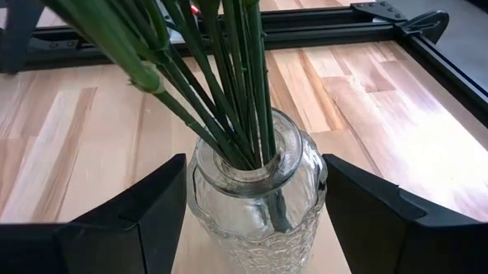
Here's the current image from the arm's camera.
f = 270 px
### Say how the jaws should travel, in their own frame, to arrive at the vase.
0.3 centimeters left, 0.4 centimeters down, 2.0 centimeters back

